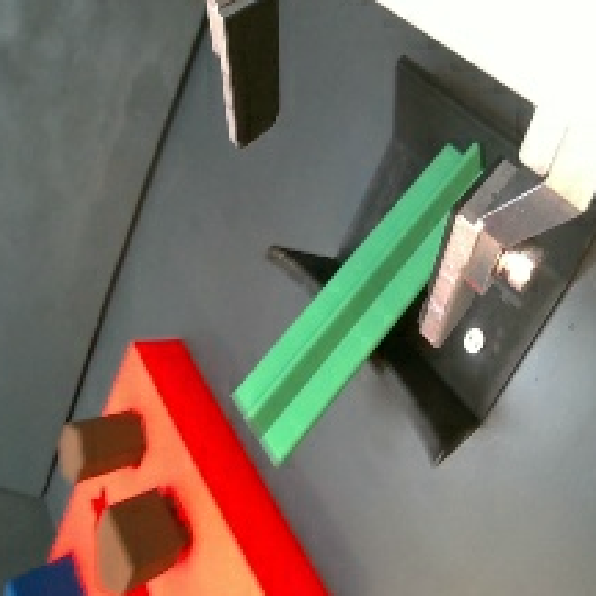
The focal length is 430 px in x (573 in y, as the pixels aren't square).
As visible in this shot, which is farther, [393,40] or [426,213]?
[393,40]

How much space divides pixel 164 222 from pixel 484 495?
1.047ft

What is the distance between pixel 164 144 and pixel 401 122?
0.248m

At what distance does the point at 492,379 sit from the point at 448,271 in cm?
13.7

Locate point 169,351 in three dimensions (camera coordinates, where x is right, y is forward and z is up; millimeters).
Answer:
(-110, 373, -35)

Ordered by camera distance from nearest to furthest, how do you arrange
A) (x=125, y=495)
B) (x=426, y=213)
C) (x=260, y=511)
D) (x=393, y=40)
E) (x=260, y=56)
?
(x=260, y=56)
(x=426, y=213)
(x=393, y=40)
(x=260, y=511)
(x=125, y=495)

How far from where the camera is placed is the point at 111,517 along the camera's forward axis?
0.280 m

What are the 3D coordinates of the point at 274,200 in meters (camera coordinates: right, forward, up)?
(-0.018, 0.334, 0.057)

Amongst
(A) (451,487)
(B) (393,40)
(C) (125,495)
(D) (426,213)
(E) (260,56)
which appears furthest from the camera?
(C) (125,495)

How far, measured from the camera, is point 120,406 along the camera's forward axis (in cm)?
36.3

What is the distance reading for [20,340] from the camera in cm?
46.2

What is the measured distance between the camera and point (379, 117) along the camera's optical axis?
283 mm

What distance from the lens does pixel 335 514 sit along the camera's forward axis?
29.7 centimetres

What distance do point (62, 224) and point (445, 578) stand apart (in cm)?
40.3

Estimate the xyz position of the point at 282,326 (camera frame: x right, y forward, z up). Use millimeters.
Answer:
(-11, 327, -16)

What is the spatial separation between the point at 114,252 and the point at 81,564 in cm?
22.1

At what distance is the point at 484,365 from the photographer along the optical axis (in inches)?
9.23

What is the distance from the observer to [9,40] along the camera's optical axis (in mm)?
367

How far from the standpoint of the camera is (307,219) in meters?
0.315

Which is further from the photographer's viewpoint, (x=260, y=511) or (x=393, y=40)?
(x=260, y=511)

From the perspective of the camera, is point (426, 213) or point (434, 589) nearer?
point (426, 213)

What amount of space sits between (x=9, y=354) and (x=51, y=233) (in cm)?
12.1

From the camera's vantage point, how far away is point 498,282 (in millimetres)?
231
